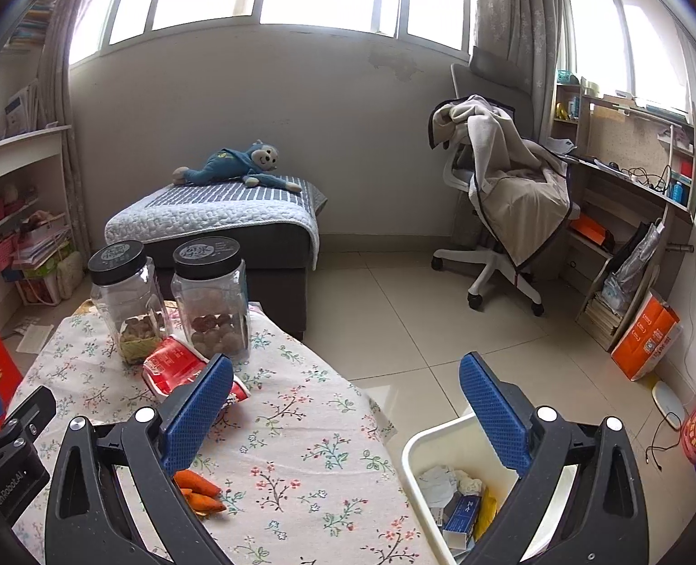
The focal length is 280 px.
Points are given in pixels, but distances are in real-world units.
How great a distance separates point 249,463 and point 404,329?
2.340 feet

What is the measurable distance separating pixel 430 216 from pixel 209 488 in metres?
1.42

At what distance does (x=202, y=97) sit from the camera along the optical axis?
2.755 ft

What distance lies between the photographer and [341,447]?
279 mm

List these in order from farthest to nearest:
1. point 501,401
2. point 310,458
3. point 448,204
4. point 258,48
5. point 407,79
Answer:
point 448,204 → point 407,79 → point 258,48 → point 310,458 → point 501,401

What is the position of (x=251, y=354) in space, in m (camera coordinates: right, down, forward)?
(-0.143, 0.107, 0.387)

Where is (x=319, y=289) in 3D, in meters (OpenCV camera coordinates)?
(-0.107, 0.025, 1.050)

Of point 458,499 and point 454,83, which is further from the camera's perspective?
point 454,83

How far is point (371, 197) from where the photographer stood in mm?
1255

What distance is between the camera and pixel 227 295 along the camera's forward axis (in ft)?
1.06

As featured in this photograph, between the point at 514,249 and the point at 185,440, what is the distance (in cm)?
95.8

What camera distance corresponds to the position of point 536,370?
0.74m

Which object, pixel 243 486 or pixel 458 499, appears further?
pixel 458 499

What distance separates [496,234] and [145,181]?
141.3 centimetres

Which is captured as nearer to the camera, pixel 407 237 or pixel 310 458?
pixel 310 458

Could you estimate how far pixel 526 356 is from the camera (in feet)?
2.61

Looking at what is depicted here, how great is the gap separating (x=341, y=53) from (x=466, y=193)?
91.0 cm

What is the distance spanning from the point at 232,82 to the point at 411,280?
1.14 m

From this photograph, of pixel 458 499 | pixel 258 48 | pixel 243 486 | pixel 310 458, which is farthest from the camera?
pixel 258 48

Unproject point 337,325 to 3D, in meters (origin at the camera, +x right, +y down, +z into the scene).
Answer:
(-0.033, 0.135, 0.884)

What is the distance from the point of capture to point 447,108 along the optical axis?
896mm

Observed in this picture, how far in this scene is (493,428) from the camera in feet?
0.25

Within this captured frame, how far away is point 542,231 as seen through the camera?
2.453 ft
